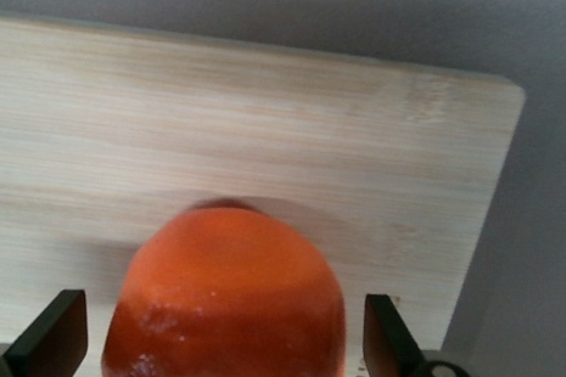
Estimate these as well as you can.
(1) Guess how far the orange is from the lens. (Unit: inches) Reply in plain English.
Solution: I'd say 4.8 in.
